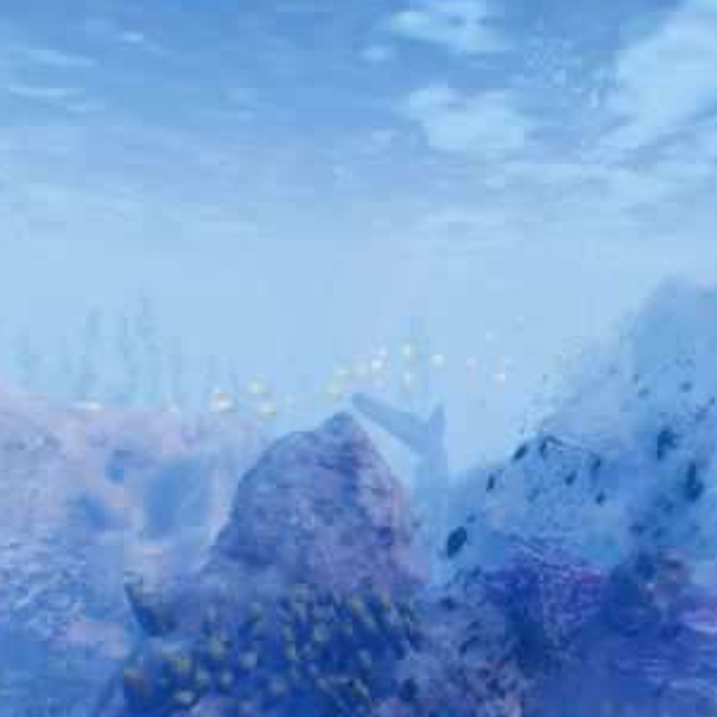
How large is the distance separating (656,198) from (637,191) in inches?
66.9

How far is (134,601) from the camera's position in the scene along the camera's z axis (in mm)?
8153

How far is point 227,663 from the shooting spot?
25.5 ft

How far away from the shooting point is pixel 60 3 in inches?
740

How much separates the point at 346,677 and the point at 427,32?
15.6 metres

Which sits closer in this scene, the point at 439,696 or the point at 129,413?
the point at 439,696

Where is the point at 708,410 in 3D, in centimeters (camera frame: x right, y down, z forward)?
(1098, 163, 2267)

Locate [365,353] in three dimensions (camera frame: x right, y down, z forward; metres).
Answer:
(0.79, 0.05, 52.62)

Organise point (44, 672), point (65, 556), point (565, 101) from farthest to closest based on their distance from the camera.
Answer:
point (565, 101)
point (65, 556)
point (44, 672)

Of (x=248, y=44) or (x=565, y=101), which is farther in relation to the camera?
(x=565, y=101)

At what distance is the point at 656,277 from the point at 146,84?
1917 inches

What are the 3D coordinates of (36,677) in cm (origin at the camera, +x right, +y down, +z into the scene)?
(-380, 386, 917)

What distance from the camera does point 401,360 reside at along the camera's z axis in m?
54.8

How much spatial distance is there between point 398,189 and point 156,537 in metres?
23.3

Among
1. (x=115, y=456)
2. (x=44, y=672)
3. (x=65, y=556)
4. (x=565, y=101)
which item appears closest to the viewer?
(x=44, y=672)

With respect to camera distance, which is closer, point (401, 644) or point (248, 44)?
point (401, 644)

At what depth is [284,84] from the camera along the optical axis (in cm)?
2270

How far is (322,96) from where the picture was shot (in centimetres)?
2344

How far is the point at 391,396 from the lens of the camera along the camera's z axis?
5294cm

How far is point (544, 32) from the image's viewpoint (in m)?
18.1

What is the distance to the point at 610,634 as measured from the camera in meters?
7.91

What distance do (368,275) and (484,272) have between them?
12699mm

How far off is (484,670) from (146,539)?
861 cm
